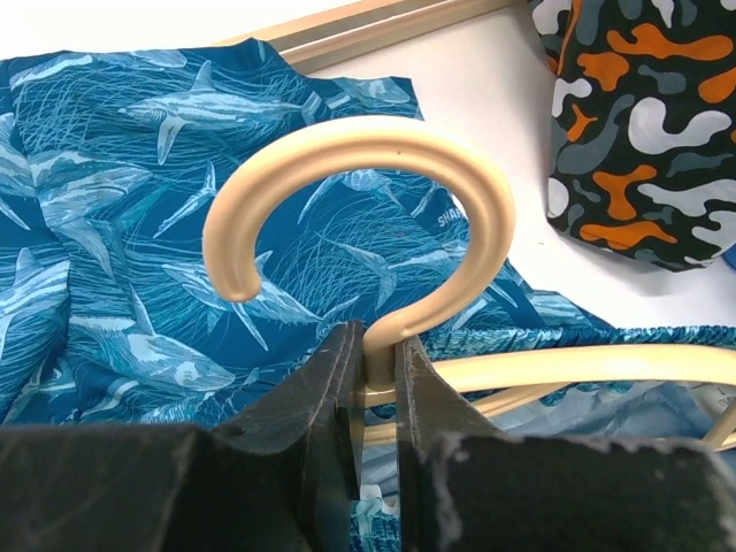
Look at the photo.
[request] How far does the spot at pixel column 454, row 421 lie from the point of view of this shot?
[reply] about 7.8 centimetres
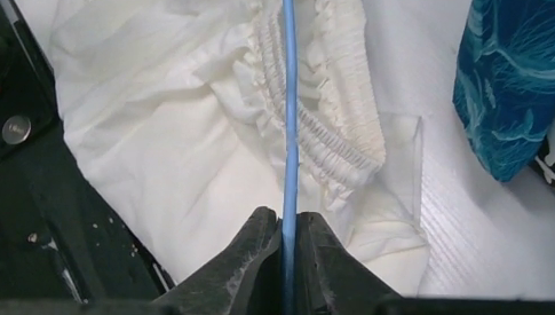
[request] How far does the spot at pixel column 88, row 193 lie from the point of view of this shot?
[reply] about 44.4 centimetres
